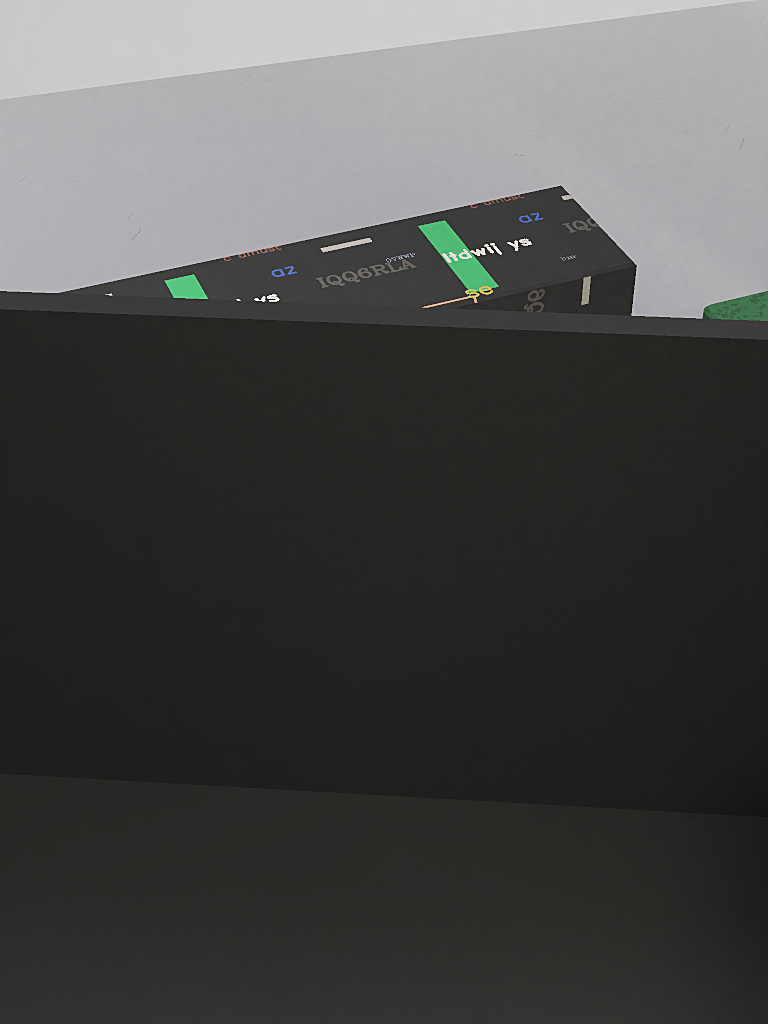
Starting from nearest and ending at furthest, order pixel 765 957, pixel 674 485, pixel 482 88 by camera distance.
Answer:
pixel 674 485
pixel 765 957
pixel 482 88

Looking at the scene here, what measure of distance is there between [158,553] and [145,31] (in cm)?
199.8

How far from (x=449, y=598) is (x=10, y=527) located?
3.19 inches

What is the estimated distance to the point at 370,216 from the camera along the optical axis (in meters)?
0.529

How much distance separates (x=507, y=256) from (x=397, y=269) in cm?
3.0

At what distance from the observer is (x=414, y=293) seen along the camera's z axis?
0.433 m

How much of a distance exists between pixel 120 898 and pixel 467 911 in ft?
0.221

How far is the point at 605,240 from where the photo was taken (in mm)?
451

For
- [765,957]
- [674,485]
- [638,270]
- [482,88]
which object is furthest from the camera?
[482,88]

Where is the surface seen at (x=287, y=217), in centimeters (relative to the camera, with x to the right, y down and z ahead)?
(-3.0, -9.2, 52.8)

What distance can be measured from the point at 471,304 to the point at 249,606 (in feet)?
0.464

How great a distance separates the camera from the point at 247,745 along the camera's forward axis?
343 mm

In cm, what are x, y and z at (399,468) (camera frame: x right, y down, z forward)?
(0.3, -0.7, 29.3)

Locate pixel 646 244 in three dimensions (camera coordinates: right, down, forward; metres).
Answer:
(0.080, -0.081, 0.515)

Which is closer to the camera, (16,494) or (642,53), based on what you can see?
(16,494)

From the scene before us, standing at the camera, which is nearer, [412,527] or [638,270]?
[412,527]

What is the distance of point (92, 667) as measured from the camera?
331 millimetres

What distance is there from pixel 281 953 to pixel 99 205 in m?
0.288

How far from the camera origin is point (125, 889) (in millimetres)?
332

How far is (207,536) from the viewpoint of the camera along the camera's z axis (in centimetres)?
30.6

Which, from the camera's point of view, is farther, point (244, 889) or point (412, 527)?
point (244, 889)

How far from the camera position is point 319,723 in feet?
1.105

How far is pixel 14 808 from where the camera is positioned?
348 millimetres
